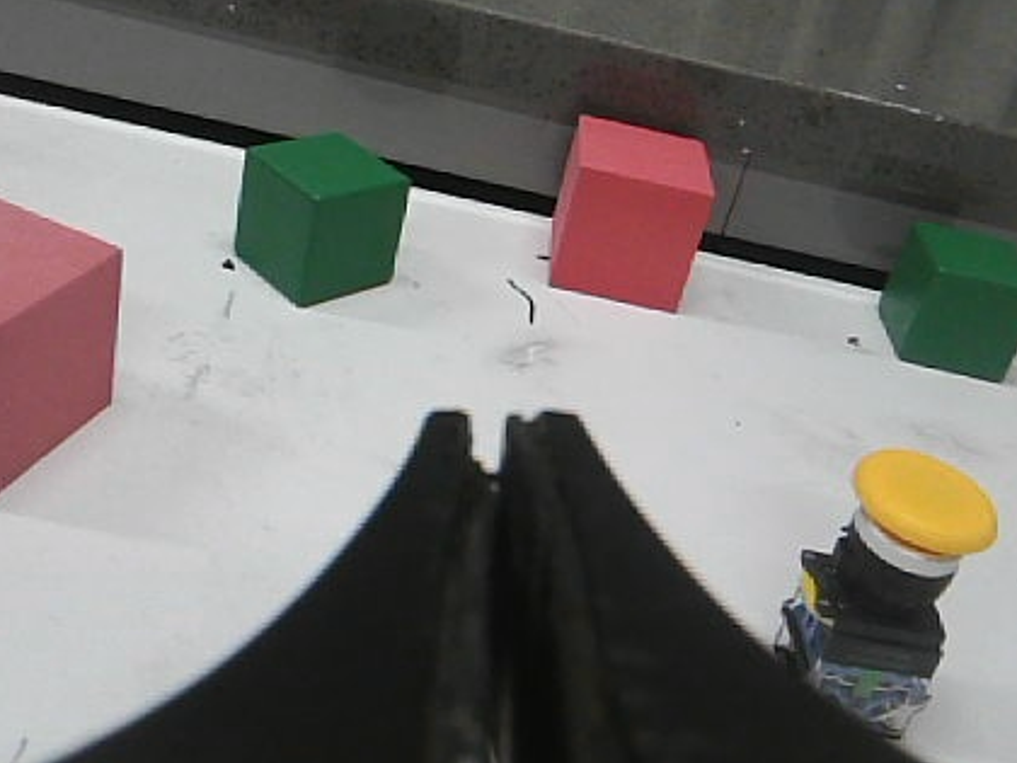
Edge to edge, the green cube located at column 323, row 207 spans 63 millimetres.
The camera sees the green cube located at column 323, row 207 at a depth of 445 millimetres.
